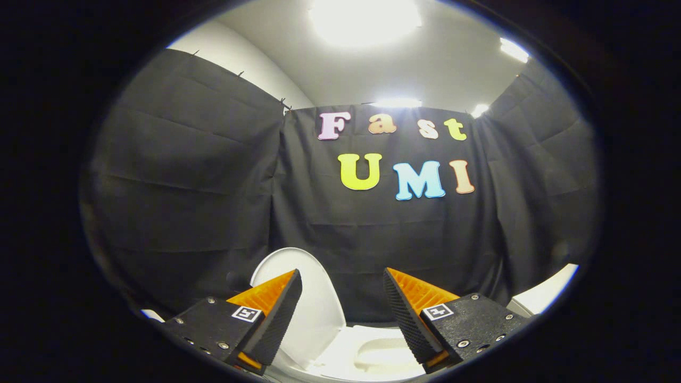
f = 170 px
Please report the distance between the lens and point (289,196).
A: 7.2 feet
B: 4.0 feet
B: 4.0 feet
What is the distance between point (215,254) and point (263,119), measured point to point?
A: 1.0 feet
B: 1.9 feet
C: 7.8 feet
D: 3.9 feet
D: 3.9 feet
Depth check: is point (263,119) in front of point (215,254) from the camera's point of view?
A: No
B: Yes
A: No
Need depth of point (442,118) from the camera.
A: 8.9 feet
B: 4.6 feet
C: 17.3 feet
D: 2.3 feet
B: 4.6 feet
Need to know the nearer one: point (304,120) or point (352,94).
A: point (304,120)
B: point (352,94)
A: point (304,120)
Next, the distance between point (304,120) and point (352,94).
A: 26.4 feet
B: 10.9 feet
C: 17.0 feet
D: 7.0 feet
D: 7.0 feet
